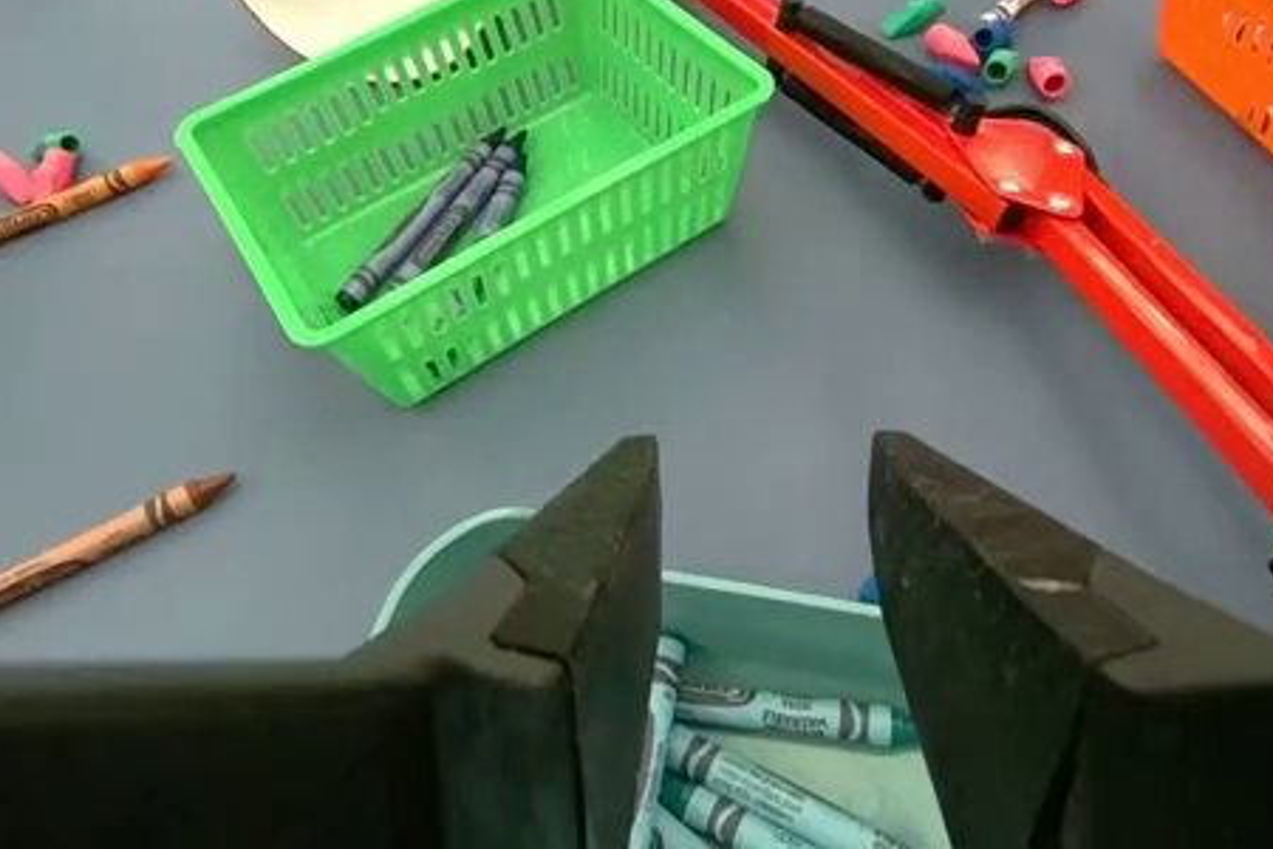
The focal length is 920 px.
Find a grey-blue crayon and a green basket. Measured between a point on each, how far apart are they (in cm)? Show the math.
Grey-blue crayon: at (437, 202), depth ≈ 31.7 cm
Green basket: at (555, 52), depth ≈ 33.8 cm
Offset across the image ≈ 7.0 cm
Depth offset = 33.8 - 31.7 = 2.1 cm
Distance = √(offset across the image² + depth offset²) = √(7.0² + 2.1²) = 7.3 cm
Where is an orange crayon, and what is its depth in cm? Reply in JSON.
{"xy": [190, 496], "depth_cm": 26.0}
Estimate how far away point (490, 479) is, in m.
0.262
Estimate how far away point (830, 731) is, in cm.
20.8
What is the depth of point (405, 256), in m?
0.307
